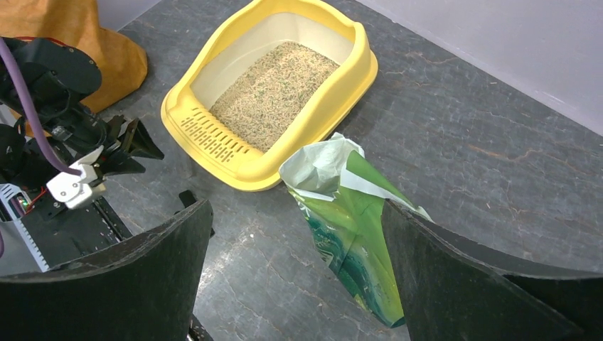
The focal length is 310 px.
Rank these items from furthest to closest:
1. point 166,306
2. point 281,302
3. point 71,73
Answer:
1. point 281,302
2. point 71,73
3. point 166,306

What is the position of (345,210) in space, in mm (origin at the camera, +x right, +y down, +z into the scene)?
(46, 40, 308)

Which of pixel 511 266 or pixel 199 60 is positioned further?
pixel 199 60

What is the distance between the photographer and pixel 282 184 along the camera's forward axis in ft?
1.839

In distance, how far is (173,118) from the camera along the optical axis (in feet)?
1.724

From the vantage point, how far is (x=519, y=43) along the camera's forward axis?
0.546m

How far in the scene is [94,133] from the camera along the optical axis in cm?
40.6

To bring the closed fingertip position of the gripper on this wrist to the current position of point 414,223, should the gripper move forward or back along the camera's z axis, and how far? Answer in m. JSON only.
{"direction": "back", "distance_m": 0.041}

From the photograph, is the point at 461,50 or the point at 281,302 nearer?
the point at 281,302

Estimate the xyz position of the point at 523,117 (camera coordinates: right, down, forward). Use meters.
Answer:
(0.418, -0.100, 0.567)

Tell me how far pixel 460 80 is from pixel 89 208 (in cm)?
76.7

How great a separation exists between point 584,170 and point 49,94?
79.8 centimetres

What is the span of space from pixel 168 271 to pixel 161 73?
2.315 ft

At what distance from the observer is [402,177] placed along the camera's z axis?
54.3 centimetres

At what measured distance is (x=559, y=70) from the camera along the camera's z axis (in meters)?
0.530

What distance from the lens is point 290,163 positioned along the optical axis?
0.341 meters

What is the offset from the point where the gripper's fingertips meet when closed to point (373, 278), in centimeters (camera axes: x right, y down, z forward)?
(8.2, 10.0, 18.4)

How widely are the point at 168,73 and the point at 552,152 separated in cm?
78.7

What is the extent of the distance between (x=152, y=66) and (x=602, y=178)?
0.910m

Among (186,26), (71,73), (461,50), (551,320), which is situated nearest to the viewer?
(551,320)

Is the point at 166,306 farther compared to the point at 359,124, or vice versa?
the point at 359,124

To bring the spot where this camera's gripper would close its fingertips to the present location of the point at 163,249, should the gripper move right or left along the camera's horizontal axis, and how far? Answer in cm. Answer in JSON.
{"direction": "left", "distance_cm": 4.1}

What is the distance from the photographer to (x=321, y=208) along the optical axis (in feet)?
1.114

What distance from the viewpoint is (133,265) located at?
0.079m

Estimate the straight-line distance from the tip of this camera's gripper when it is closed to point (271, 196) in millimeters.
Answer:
407

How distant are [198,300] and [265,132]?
31.9 cm

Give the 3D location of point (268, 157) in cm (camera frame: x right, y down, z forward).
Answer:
(-4.8, -2.1, 46.6)
